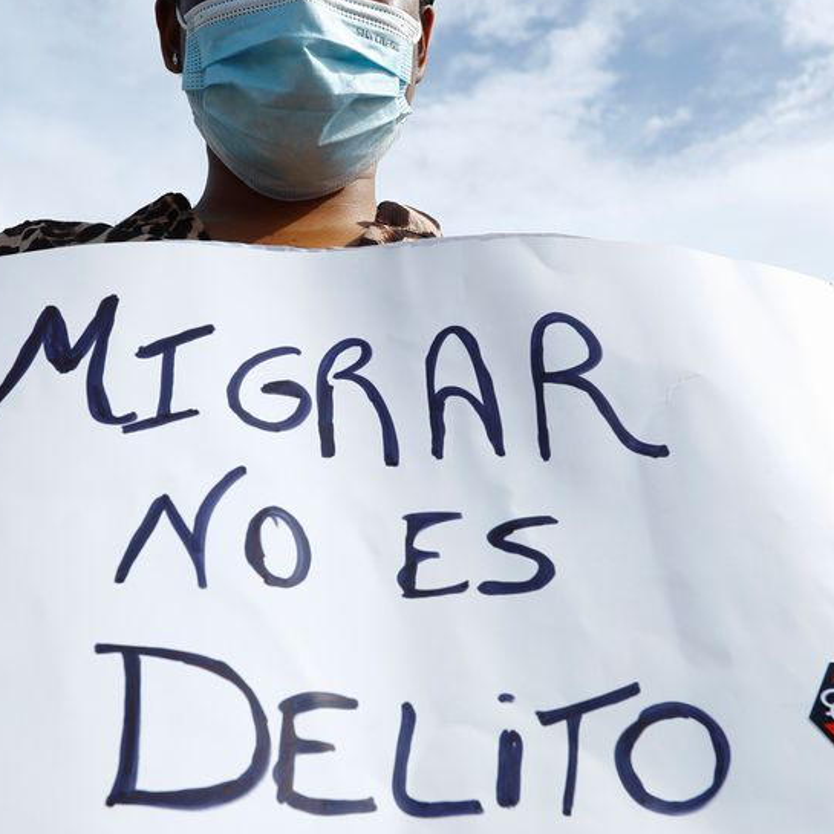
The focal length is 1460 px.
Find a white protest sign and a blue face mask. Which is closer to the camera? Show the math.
White protest sign: pixel (392, 596), depth ≈ 57.7 cm
Blue face mask: pixel (297, 84), depth ≈ 79.2 cm
Compare the depths: 57.7 < 79.2
Closer: white protest sign
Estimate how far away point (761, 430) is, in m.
0.62
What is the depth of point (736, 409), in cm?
62.7
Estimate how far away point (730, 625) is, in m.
0.58
